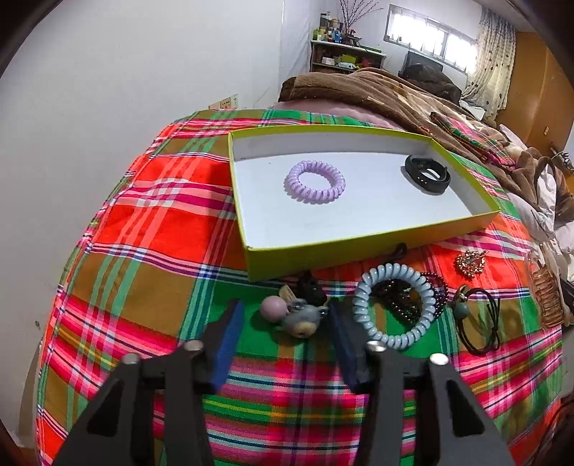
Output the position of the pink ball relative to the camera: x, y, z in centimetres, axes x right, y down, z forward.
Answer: (-0.5, 3.3, 11.2)
